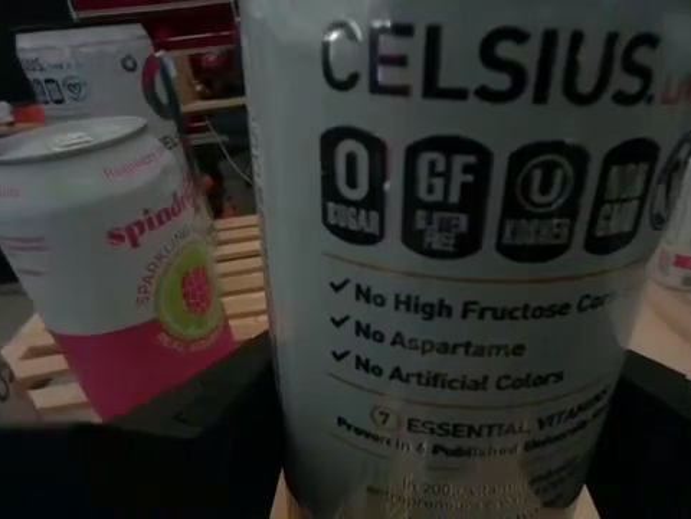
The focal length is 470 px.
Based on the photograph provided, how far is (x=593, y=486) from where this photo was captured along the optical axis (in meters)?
0.083

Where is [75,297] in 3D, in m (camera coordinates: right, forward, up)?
(-0.094, 0.172, -0.013)

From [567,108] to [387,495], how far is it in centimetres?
5.6

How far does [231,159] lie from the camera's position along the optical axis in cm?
316.7

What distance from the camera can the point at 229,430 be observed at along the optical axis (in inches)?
2.56

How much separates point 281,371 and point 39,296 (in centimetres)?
14.2

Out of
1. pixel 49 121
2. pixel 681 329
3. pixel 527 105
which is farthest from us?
pixel 681 329

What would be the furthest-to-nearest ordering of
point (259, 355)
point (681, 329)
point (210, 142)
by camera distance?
point (210, 142) → point (681, 329) → point (259, 355)

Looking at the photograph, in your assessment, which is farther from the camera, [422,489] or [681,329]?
[681,329]

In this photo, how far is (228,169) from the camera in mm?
3217

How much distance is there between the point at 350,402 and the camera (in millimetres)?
63

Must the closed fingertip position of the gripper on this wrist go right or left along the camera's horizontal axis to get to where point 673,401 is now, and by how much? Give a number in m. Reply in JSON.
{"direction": "right", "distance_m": 0.026}

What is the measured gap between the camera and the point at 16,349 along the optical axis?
0.923 feet

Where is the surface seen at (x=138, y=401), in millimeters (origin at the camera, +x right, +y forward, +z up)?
(-83, 196, -57)

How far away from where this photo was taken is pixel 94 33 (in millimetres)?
217

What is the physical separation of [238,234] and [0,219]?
0.714 feet

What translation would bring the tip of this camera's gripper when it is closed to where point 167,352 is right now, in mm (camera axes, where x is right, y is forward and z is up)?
(-91, 83, -17)

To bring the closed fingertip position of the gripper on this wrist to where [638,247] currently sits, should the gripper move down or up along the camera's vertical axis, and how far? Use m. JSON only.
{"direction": "up", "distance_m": 0.022}

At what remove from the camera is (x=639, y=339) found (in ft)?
1.438

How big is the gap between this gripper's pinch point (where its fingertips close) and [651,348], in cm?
42.7

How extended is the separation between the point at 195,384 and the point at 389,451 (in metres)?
0.031

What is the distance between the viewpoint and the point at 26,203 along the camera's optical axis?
158mm

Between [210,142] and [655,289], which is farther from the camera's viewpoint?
[210,142]

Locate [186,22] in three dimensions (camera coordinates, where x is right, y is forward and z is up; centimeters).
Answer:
(-115.5, 354.5, 173.7)

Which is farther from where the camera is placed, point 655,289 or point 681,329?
point 655,289

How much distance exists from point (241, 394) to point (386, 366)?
24 mm

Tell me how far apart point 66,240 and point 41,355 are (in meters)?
0.159
